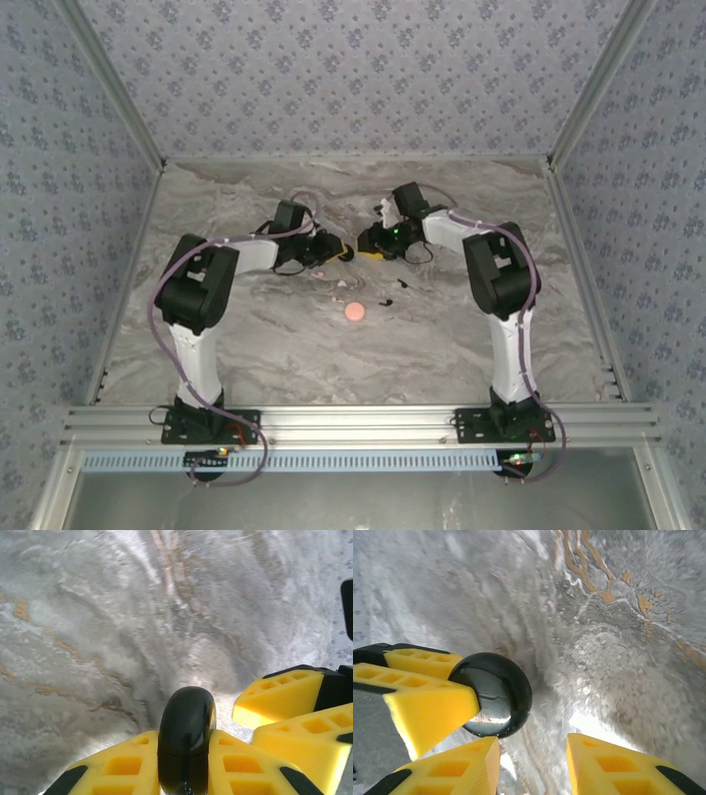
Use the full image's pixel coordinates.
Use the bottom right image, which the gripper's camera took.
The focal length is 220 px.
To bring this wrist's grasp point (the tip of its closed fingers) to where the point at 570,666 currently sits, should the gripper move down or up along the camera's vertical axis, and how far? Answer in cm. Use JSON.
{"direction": "up", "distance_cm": 3.3}

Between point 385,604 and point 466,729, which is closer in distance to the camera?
point 466,729

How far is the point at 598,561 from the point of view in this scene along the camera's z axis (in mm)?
91

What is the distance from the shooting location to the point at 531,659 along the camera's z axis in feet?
0.427

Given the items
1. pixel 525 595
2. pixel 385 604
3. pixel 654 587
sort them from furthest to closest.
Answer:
pixel 385 604
pixel 525 595
pixel 654 587

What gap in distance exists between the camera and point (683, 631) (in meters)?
0.074

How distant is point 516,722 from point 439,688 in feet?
0.138

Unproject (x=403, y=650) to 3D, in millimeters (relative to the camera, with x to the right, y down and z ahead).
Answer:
(-89, -8, 150)

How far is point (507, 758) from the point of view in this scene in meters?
0.169

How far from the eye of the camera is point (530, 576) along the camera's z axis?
12.0 cm

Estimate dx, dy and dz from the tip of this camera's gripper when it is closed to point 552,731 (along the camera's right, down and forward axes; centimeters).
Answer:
(1.2, 0.5, 3.4)

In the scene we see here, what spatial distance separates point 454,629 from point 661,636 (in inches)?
6.55

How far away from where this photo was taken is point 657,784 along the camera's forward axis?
0.180 feet

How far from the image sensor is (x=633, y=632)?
8.6 centimetres

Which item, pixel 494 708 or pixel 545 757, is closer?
pixel 494 708

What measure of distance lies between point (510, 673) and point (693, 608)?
0.079 meters

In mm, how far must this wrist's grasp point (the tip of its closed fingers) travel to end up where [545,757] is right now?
50

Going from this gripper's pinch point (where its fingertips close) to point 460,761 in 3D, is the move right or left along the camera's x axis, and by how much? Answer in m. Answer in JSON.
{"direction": "left", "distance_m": 0.024}

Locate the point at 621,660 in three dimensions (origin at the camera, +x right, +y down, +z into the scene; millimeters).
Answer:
(38, -1, 91)

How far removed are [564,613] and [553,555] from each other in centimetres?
2.9

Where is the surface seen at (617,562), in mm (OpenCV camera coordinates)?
(35, -40, 85)

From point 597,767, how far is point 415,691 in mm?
81

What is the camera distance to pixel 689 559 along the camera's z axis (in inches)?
2.73

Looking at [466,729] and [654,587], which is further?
[466,729]

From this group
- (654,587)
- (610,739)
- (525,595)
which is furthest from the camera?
(525,595)

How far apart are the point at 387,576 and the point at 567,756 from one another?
0.367m

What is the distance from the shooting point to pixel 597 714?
4.10 inches
